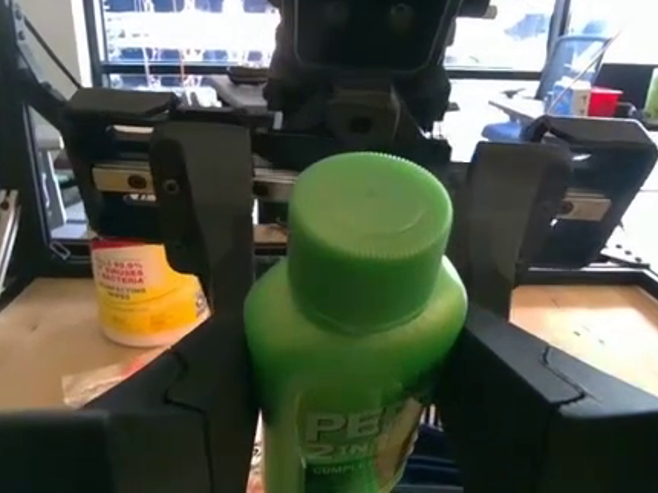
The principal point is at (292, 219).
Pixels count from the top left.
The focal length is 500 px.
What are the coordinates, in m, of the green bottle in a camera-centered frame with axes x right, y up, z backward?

(0.007, -0.012, -0.067)

